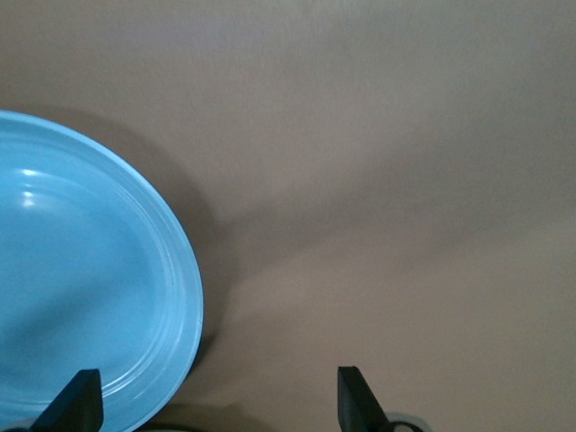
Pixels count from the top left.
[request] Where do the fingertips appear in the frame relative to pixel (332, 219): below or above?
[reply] Below
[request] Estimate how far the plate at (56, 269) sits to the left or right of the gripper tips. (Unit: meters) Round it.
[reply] Left: 0.09 meters
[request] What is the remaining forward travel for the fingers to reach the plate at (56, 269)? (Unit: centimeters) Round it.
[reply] 6 centimeters
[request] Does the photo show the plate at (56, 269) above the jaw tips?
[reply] Yes
